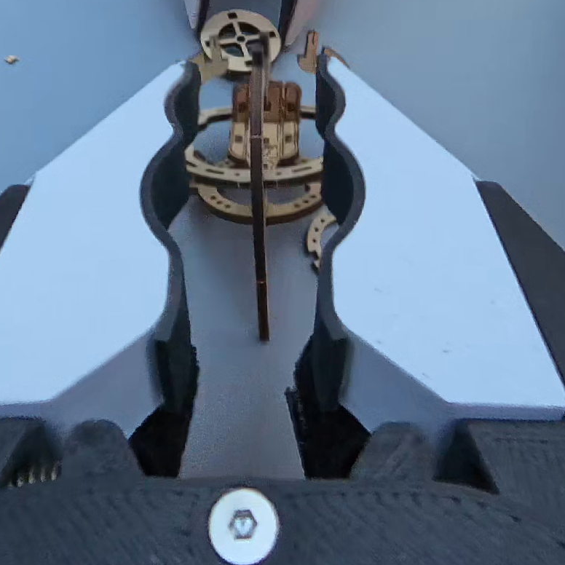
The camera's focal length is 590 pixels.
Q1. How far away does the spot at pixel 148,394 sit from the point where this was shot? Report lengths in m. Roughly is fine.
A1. 0.08 meters.

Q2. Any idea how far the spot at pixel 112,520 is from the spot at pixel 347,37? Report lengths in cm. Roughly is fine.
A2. 20 centimeters.

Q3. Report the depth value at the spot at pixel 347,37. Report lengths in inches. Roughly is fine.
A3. 9 inches.

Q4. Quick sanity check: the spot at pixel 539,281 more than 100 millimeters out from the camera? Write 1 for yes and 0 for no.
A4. 0

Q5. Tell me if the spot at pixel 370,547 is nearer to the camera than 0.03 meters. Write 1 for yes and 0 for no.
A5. 0

